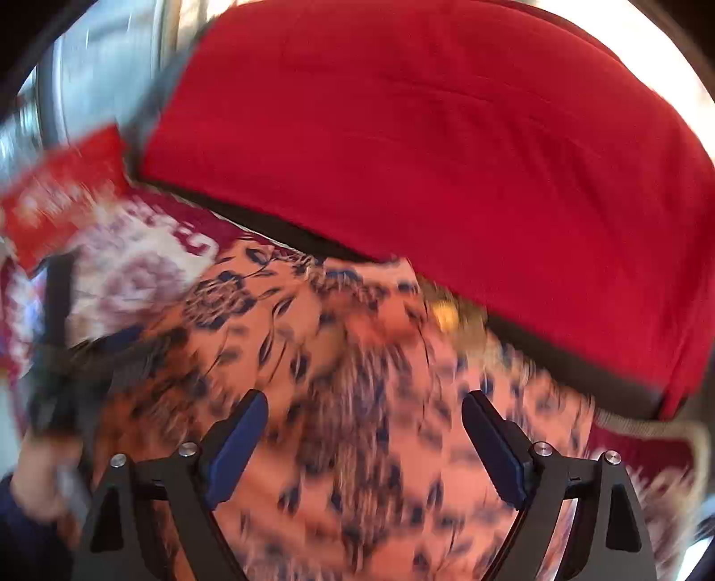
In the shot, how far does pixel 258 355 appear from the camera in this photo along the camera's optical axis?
21.9 cm

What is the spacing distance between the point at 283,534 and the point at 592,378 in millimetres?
385

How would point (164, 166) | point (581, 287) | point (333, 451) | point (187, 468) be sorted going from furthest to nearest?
point (164, 166)
point (581, 287)
point (333, 451)
point (187, 468)

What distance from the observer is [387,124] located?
0.947 ft

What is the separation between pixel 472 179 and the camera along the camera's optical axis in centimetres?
27.5

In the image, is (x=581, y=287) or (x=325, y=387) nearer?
(x=325, y=387)

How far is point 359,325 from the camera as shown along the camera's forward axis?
9.99 inches

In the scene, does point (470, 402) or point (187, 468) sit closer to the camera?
point (187, 468)

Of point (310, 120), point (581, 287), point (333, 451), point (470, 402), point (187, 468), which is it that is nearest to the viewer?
point (187, 468)

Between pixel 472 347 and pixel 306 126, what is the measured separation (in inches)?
14.36

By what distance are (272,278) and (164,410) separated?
0.597 ft

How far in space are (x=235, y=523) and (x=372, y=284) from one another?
267 millimetres

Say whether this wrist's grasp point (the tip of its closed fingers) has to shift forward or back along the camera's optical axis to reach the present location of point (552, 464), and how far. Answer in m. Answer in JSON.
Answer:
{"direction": "back", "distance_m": 0.073}

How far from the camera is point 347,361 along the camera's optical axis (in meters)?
0.225

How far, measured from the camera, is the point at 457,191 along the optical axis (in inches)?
11.18

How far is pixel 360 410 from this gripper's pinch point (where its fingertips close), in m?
0.086

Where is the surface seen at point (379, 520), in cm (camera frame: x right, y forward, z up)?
(1.2, 16.2, -15.4)

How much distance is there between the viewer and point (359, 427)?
19.9 cm

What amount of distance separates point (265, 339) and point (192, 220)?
0.290 metres

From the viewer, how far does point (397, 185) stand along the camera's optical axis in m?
0.303

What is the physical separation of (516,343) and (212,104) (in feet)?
2.112

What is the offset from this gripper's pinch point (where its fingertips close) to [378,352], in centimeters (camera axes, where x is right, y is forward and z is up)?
(1.2, 11.1, 0.3)

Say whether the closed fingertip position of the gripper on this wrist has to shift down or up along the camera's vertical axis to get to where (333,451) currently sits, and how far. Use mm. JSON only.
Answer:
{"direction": "down", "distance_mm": 64}

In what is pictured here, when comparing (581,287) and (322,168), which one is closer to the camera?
(581,287)

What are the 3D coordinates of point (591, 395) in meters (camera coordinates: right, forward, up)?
(0.312, 0.265, -0.110)

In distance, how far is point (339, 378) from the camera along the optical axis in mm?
214

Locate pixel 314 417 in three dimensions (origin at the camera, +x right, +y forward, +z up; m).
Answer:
(-0.036, 0.194, -0.077)
